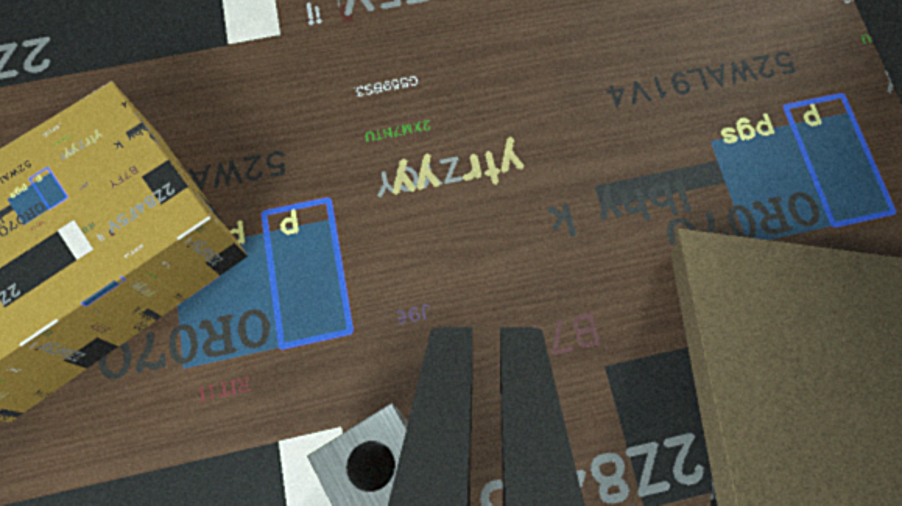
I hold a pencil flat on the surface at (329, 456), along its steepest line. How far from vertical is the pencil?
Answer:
90°
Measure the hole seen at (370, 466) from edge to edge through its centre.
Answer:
2.3 cm
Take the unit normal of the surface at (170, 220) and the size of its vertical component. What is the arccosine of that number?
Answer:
0°
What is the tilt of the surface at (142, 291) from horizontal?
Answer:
90°
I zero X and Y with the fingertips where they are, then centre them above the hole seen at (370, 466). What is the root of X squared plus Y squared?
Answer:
5.3 cm
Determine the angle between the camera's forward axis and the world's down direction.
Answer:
18°
